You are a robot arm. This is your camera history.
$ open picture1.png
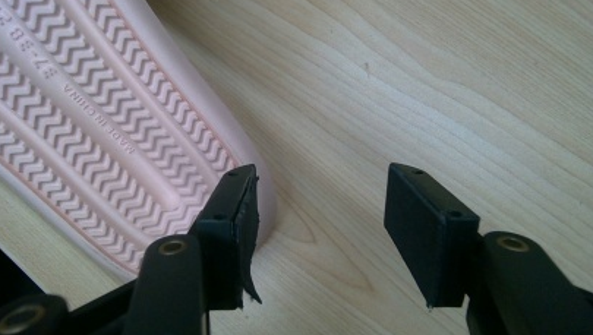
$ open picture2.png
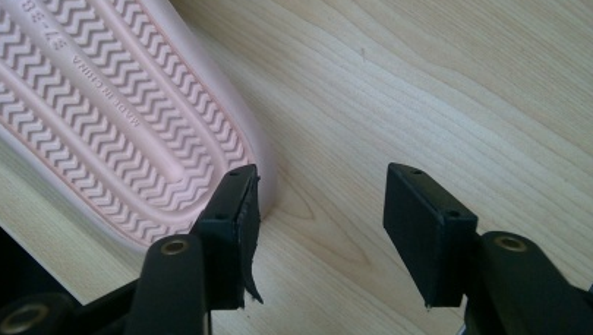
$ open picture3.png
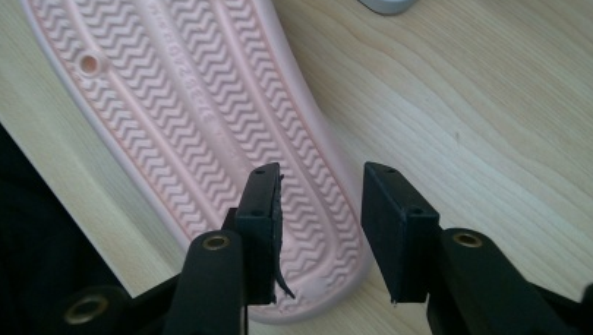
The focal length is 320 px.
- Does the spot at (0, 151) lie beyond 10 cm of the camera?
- Yep.
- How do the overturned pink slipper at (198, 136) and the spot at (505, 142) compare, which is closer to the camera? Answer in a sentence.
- It's the overturned pink slipper at (198, 136).
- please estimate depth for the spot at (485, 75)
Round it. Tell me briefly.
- Roughly 22 cm.
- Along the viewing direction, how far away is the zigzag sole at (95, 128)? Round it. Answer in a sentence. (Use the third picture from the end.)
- It's 14 cm away.
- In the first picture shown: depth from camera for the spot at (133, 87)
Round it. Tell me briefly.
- 13 cm.
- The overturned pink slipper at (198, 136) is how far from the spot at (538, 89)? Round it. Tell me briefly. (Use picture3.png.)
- Around 23 cm, point to point.
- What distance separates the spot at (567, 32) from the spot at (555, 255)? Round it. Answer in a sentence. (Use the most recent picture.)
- It's about 16 cm.
